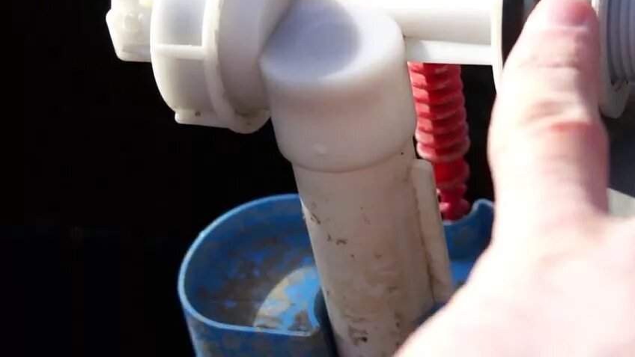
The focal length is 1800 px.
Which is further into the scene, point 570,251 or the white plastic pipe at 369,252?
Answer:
The more distant is the white plastic pipe at 369,252.
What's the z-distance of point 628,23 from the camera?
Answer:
Approximately 36.1 cm.
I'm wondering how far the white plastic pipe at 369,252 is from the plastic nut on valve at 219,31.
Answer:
Around 5.8 cm, point to point.
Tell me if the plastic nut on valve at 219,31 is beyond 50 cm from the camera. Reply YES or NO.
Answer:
NO
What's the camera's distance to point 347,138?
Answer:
I'd say 36.3 cm.
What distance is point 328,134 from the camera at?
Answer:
36.2 cm.
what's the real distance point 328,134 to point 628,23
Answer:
About 6.4 cm.
